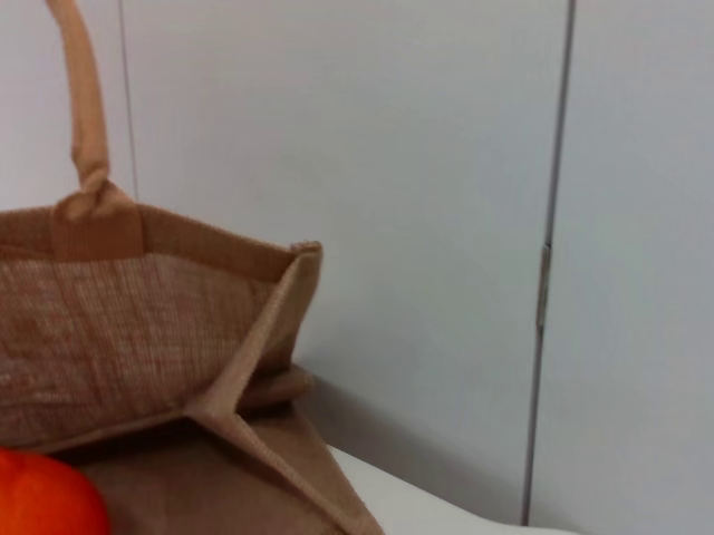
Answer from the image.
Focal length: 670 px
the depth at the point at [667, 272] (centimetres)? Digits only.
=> 31.1
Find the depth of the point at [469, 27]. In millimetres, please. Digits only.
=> 344
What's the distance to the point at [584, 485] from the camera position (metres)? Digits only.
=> 0.368
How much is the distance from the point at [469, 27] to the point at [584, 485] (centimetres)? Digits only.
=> 24.9
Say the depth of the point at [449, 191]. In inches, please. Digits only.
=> 14.9
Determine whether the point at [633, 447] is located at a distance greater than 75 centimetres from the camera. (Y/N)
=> N
